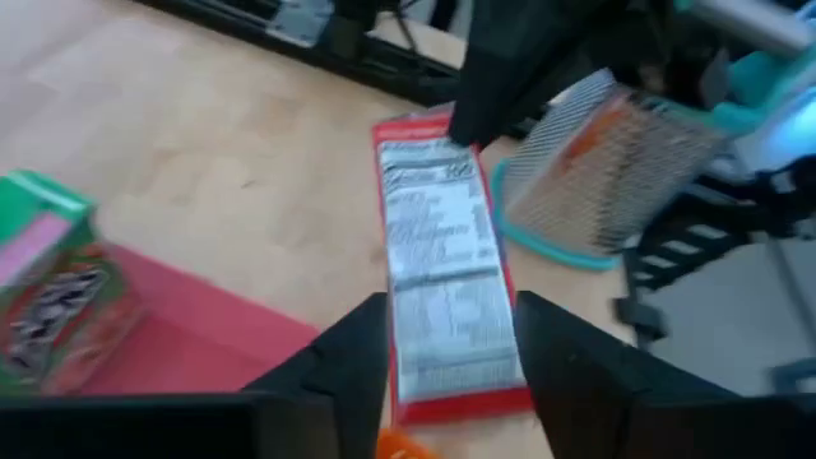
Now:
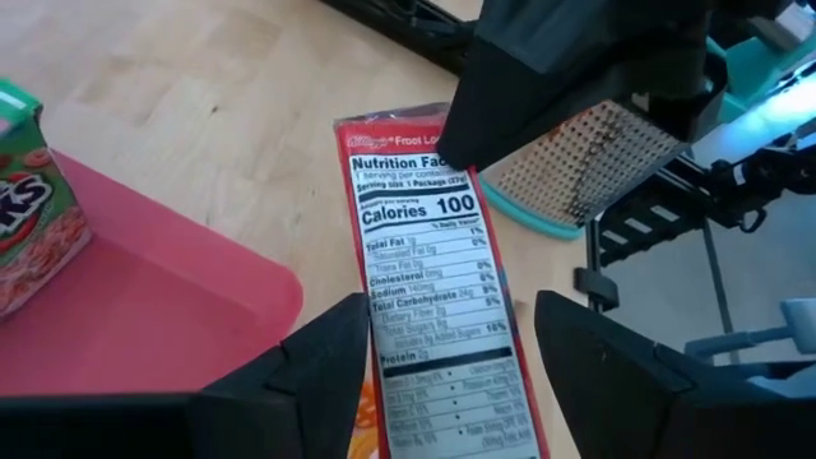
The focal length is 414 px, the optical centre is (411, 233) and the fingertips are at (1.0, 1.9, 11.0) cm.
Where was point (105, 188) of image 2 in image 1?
[152, 269]
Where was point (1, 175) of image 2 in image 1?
[66, 268]
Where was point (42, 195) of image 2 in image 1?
[101, 281]
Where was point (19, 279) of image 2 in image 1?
[81, 357]
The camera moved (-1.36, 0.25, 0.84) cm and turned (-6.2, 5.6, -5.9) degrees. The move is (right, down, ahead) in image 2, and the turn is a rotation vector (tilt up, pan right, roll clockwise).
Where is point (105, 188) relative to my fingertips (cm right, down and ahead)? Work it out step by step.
Same point in image 1: (152, 269)
Lens distortion: small, but there's too little parallax to triangulate reliably
Estimated depth ≈ 21.3 cm
Right of the camera ≈ -16.0 cm
Down from the camera ≈ -2.4 cm
Offset = (right, down, depth) − fingertips = (-16.0, -2.4, 21.3) − (1.0, 1.9, 11.0) = (-17.0, -4.3, 10.3) cm
Would the fingertips close on that exact spot? no
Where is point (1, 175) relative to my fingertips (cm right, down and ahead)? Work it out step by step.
Same point in image 1: (66, 268)
Lens distortion: small, but there's too little parallax to triangulate reliably
Estimated depth ≈ 16.3 cm
Right of the camera ≈ -16.3 cm
Down from the camera ≈ -2.3 cm
Offset = (right, down, depth) − fingertips = (-16.3, -2.3, 16.3) − (1.0, 1.9, 11.0) = (-17.3, -4.2, 5.3) cm
Would the fingertips close on that exact spot? no
